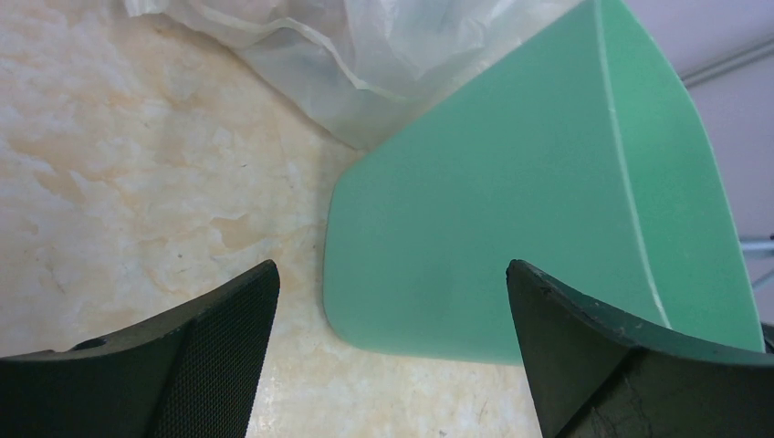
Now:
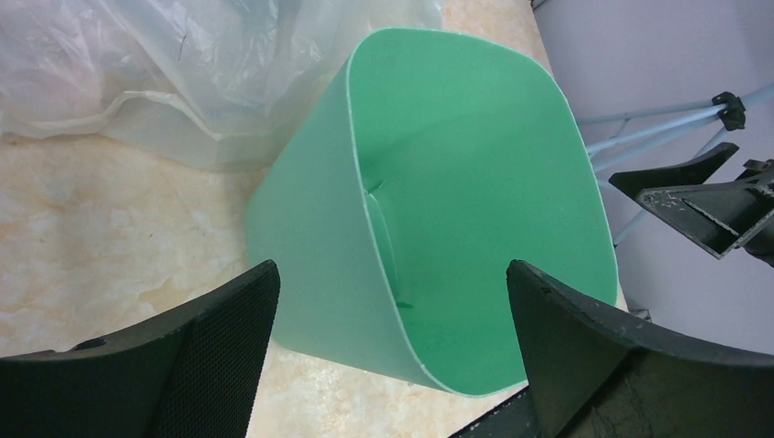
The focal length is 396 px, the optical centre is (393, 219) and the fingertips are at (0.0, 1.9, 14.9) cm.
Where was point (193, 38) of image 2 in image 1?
out of view
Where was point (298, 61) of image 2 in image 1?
[461, 40]
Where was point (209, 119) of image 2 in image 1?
[361, 64]
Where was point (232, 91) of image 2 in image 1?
[397, 44]
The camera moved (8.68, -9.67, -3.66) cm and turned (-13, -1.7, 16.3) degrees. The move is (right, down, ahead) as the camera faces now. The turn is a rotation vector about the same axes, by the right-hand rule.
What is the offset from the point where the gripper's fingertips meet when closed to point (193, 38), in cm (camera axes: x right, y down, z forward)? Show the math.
In image 1: out of view, so can't triangulate
Depth by eye ≈ 27.4 cm
Right of the camera ≈ -14.1 cm
Down from the camera ≈ -12.6 cm
From the fingertips = (right, down, depth) - fingertips = (-14.1, -12.6, 27.4) - (0.0, 1.9, 14.9) = (-14.1, -14.5, 12.5) cm
If I closed now, would that point be between the fingertips? no
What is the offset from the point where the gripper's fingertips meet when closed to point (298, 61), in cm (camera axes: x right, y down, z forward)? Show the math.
In image 1: (461, 40)
Lens distortion: small
With the camera's turn undone = (461, 40) rotated by (13, 1.7, -16.3) degrees = (409, -99)
Disparity in y = -99 - 61 = -160 px
Pixels from centre = -99 - 219 = -318 px
Depth = (focal length × move down - pixels from centre × move ahead) / disparity = (396 × (-9.67) - (-318) × (-3.66)) / (-160) = (-3829.32 - 1163.88) / (-160) = -4993.2 / (-160) = 31.2 cm
Right of the camera = (x - centre x) × depth / focal length = (298 - 393) × 31.2 / 396 = -7.5 cm
Down from the camera = (y - centre y) × depth / focal length = (61 - 219) × 31.2 / 396 = -12.4 cm
From the fingertips = (right, down, depth) - fingertips = (-7.5, -12.4, 31.2) - (0.0, 1.9, 14.9) = (-7.5, -14.3, 16.3) cm
If I closed now, would that point be between the fingertips? no
